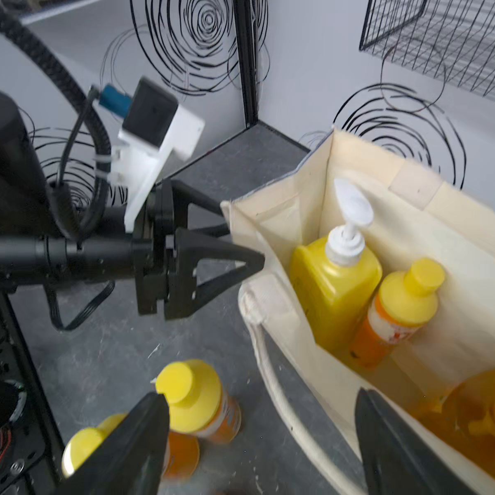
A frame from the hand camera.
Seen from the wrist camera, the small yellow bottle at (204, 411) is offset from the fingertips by 4.8 cm left.
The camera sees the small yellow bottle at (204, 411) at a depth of 22.8 cm.
